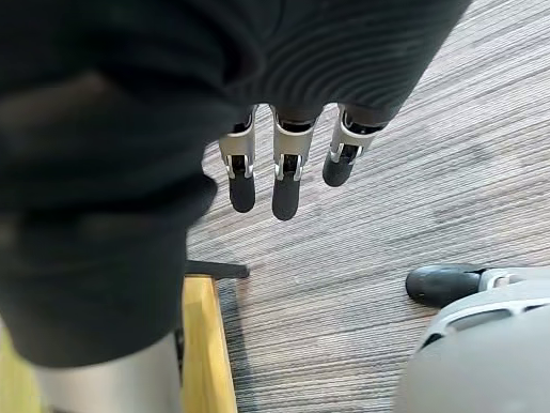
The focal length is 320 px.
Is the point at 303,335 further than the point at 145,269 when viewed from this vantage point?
Yes

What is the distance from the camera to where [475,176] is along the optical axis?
0.52 m

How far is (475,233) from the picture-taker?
19.87 inches

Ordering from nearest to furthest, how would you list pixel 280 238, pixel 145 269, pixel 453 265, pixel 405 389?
pixel 145 269 < pixel 405 389 < pixel 453 265 < pixel 280 238

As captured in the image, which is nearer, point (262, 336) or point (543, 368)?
point (543, 368)

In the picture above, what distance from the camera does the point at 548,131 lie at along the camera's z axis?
1.606ft

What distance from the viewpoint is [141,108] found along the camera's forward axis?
4.2cm

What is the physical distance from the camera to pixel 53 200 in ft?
0.14

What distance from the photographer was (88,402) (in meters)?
0.05

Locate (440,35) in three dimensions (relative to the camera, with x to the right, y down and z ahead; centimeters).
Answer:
(3.4, -3.5, 7.0)

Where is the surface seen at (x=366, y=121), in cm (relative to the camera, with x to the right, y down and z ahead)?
(3.1, -2.9, 11.4)

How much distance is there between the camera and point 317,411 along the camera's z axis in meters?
0.56

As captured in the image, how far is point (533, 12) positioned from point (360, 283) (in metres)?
0.50

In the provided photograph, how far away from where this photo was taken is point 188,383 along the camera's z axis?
0.54m

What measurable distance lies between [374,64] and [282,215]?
0.14 meters

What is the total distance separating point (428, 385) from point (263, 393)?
557 mm

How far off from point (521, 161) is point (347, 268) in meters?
0.30

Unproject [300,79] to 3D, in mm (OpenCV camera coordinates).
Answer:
(5, -26, 69)

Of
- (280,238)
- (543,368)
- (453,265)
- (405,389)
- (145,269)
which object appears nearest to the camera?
(145,269)

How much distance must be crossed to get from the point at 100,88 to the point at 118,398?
0.162 ft

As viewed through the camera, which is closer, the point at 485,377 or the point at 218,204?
the point at 485,377

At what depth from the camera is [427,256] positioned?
527 mm

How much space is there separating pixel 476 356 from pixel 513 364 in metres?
0.01
